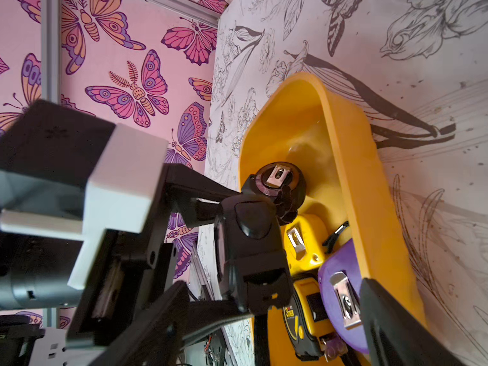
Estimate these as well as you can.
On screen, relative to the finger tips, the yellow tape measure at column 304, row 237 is higher.
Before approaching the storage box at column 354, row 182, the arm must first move 5 centimeters right and 2 centimeters up.
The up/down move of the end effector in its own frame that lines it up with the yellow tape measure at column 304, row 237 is 7 centimeters down.
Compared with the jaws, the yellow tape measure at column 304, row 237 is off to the right.
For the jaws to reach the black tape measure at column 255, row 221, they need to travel 1 centimeter left, 1 centimeter up and 4 centimeters forward.
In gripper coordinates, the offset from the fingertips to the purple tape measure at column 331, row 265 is 5 centimeters right, 6 centimeters down and 6 centimeters forward.
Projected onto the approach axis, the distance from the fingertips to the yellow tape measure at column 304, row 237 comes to 10 centimeters.
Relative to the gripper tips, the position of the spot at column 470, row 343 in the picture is lower.
